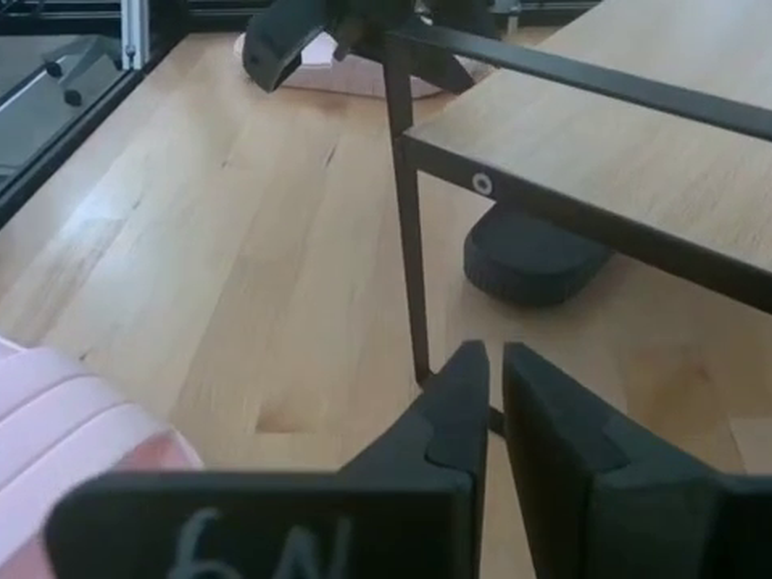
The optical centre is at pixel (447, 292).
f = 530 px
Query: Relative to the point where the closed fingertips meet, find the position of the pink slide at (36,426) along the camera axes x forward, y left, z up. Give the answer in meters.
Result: (0.093, 0.170, -0.035)
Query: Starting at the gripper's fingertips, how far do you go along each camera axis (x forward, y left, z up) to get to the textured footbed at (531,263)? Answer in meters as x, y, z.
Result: (0.197, -0.039, 0.032)
